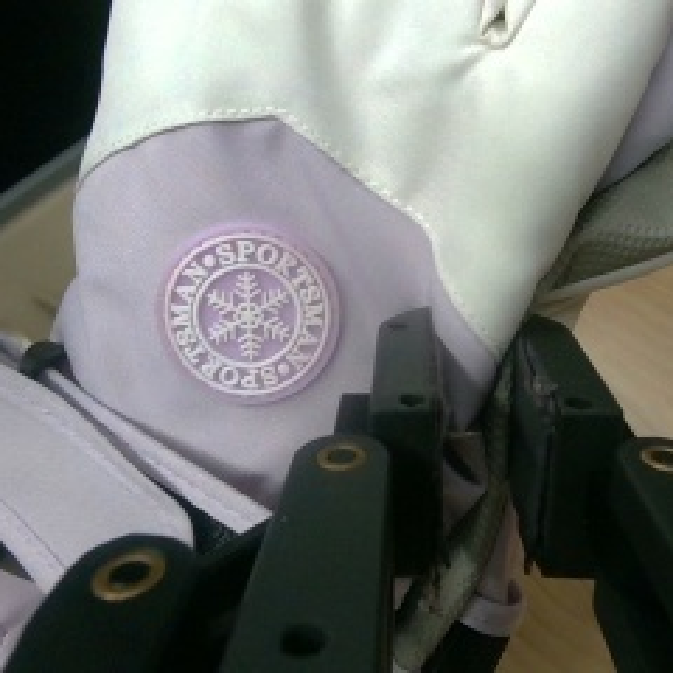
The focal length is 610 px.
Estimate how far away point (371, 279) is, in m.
0.106
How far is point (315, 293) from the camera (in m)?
0.105
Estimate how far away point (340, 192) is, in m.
0.103
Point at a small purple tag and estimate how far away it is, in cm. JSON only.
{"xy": [250, 301], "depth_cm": 10.4}
